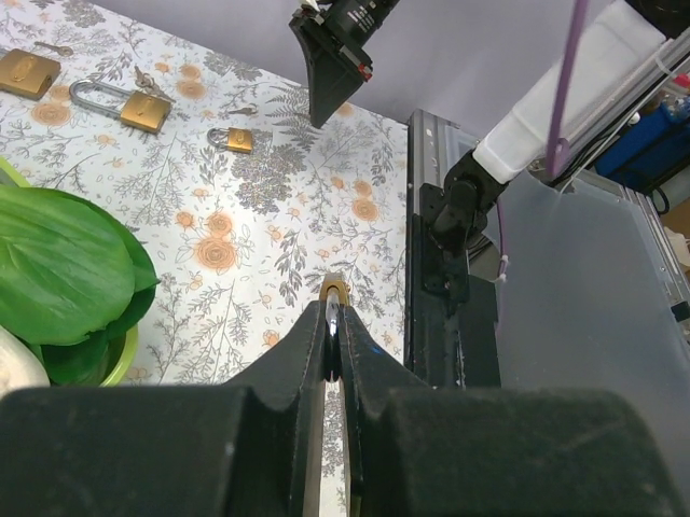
The photo places the point at (599, 163) at a depth of 2.507 m.
From where the picture was taken, the point at (141, 232) is about 0.455 m away.
The distance from the camera to the point at (685, 363) is 0.661 m.
The distance from the point at (327, 357) to the point at (660, 73) is 0.794 m.
Along the camera's viewing axis, the point at (327, 357) is 0.118 m out.
The estimated distance from the point at (685, 190) to the point at (599, 163) is 0.446 m.
